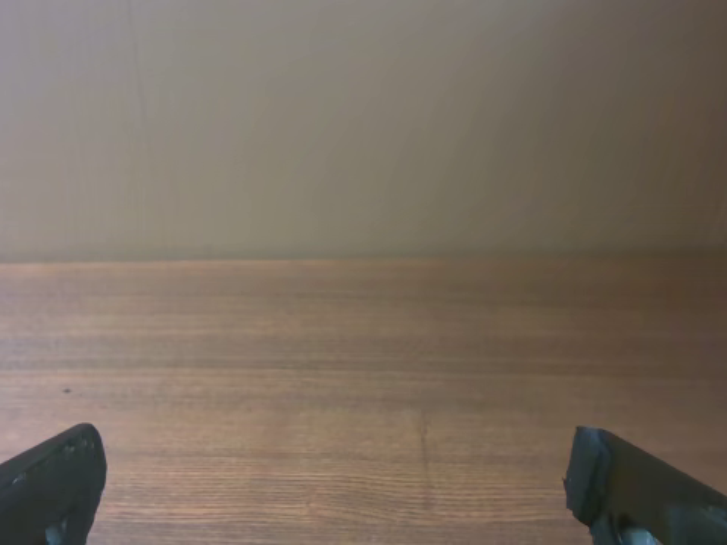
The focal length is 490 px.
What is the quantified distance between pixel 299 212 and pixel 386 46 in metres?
0.220

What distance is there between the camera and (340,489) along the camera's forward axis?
1.016 feet

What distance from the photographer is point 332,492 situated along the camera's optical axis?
307 mm

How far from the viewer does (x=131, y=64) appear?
1.769 feet

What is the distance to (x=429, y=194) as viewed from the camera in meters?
0.619

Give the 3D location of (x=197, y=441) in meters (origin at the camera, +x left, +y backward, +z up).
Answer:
(0.118, -0.343, -0.120)

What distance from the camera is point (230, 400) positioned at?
15.11 inches

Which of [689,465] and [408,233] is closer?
[689,465]

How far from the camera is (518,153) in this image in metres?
0.601

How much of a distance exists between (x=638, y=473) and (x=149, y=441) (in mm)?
342

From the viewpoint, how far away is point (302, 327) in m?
0.479

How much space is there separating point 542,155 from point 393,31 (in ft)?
0.759

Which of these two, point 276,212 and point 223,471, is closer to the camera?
point 223,471

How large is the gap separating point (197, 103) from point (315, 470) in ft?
1.427

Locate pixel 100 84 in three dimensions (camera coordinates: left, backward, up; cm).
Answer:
(30.1, -54.6, 21.6)

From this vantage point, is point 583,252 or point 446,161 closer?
point 446,161

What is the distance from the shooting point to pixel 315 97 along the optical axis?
0.563 meters

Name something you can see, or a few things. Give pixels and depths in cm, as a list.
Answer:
- pale wall (349, 123): 57.7 cm
